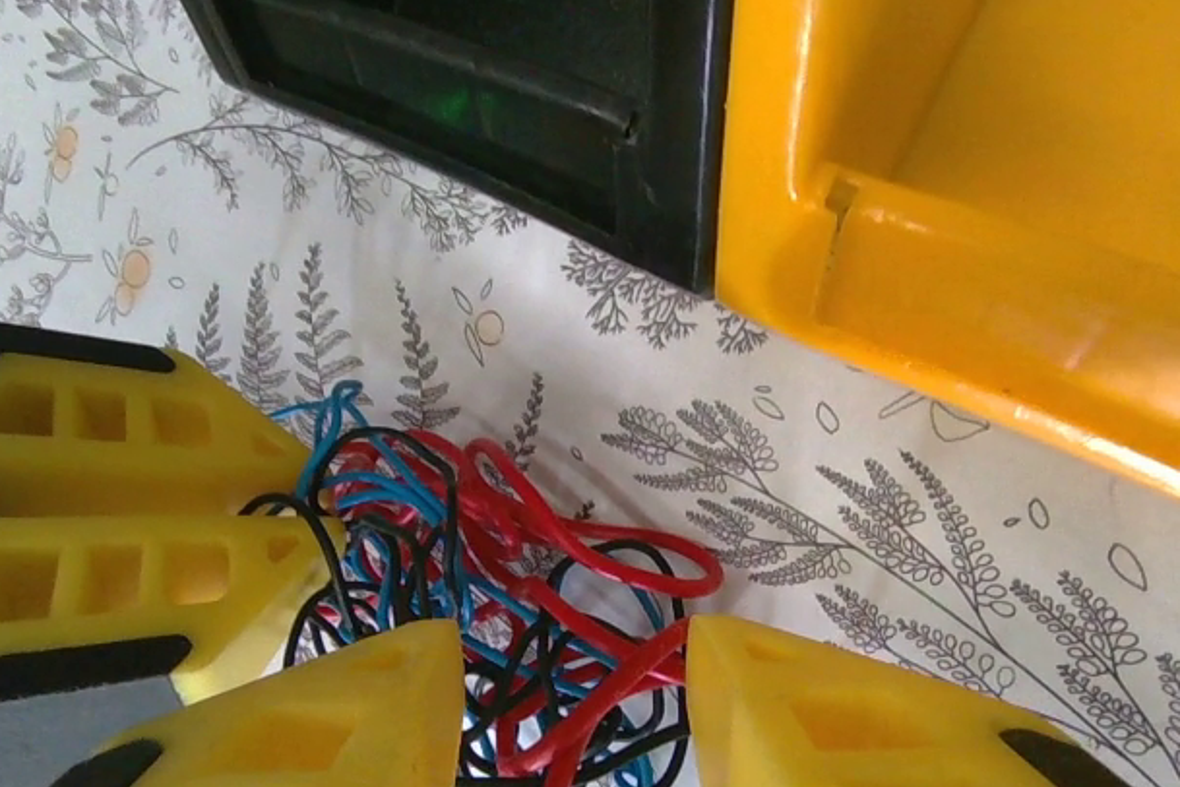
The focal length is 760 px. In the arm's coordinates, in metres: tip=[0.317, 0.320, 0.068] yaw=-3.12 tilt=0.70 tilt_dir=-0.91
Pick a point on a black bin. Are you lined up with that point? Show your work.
Black bin: at (562, 78)
Going straight down, the gripper lands at: (691, 586)
Error right in the image ≈ -0.003 m
Error up in the image ≈ 0.078 m
Image right, in the arm's axes = (cos(yaw), sin(yaw)) = (cos(-3.12), sin(-3.12)) = (-1.000, -0.022)
Image up, in the arm's axes = (-sin(yaw), cos(yaw)) = (0.022, -1.000)
Move = error right × image right + error up × image up = -0.003 × (-1.000, -0.022) + 0.078 × (0.022, -1.000) = (0.005, -0.078) m
New position = tip + move = (0.317, 0.320) + (0.005, -0.078) = (0.322, 0.242) m
Length of the move = √(0.005² + (-0.078)²) = 0.078 m
Lined up (within 0.02 m)? 0.078 ≥ 0.02, so no
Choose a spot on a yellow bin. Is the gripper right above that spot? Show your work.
Yellow bin: at (950, 208)
Going straight down, the gripper lands at: (691, 586)
Error right in the image ≈ 0.045 m
Error up in the image ≈ 0.050 m
Image right, in the arm's axes = (cos(yaw), sin(yaw)) = (cos(-3.12), sin(-3.12)) = (-1.000, -0.022)
Image up, in the arm's axes = (-sin(yaw), cos(yaw)) = (0.022, -1.000)
Move = error right × image right + error up × image up = 0.045 × (-1.000, -0.022) + 0.050 × (0.022, -1.000) = (-0.044, -0.051) m
New position = tip + move = (0.317, 0.320) + (-0.044, -0.051) = (0.273, 0.269) m
Length of the move = √((-0.044)² + (-0.051)²) = 0.067 m
Lined up (within 0.02 m)? 0.067 ≥ 0.02, so no
